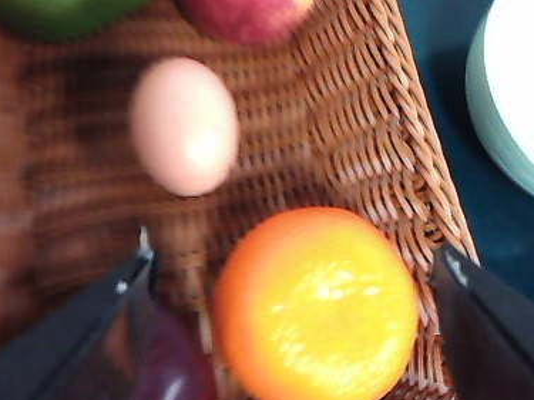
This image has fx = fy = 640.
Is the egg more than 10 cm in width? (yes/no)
No.
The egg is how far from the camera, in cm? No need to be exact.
Approx. 26 cm.
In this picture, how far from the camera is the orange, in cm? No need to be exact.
Approx. 23 cm.
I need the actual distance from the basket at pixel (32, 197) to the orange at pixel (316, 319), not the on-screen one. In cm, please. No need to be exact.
Approx. 13 cm.
